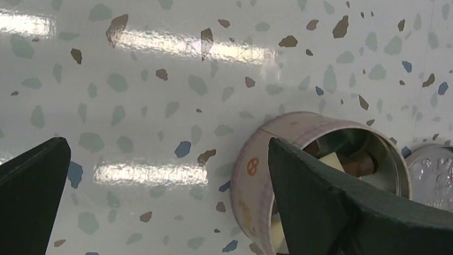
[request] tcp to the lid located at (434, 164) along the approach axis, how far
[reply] About 4.0 inches.
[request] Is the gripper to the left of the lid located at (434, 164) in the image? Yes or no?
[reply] Yes.
